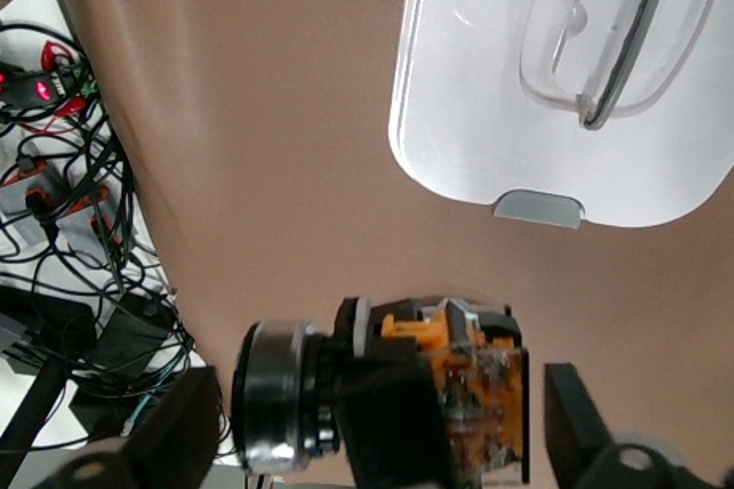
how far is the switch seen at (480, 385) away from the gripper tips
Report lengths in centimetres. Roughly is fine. About 3 cm.
